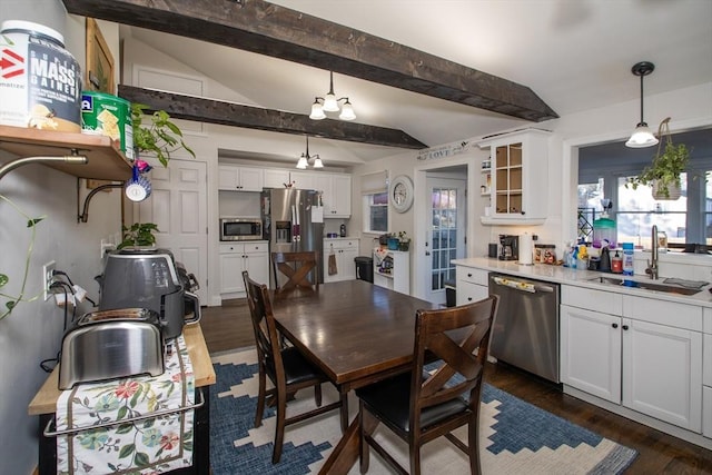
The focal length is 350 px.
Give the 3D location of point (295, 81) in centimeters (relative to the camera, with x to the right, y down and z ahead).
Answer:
(-69, -178, 396)

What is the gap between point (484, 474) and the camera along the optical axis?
180cm

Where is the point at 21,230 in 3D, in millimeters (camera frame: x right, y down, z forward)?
(-937, -19, 972)

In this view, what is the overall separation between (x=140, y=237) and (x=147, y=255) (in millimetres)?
1708

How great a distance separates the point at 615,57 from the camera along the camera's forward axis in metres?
2.41

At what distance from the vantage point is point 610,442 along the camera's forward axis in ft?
6.73

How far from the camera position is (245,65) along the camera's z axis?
13.1ft

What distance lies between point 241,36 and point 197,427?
184 centimetres

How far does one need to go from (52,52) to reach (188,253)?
177 inches

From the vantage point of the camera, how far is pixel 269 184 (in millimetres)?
5793

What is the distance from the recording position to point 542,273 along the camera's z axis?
9.30 feet

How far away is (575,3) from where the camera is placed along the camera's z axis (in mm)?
2062

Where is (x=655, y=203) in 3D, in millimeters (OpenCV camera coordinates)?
(4820, -554, 5574)

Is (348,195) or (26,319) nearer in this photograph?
(26,319)

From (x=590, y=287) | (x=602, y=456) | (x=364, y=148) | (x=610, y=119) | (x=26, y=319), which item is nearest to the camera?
(x=26, y=319)

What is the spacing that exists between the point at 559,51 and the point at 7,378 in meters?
3.33

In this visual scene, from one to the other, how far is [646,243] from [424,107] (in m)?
4.16

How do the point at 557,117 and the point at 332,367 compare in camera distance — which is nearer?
the point at 332,367

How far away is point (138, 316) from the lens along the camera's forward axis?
3.55 ft

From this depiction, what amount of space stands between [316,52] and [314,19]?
181mm

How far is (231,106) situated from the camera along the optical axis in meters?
3.91

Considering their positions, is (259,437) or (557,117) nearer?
(259,437)

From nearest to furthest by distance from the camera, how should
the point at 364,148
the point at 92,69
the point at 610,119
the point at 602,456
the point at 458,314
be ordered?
the point at 458,314
the point at 92,69
the point at 602,456
the point at 610,119
the point at 364,148
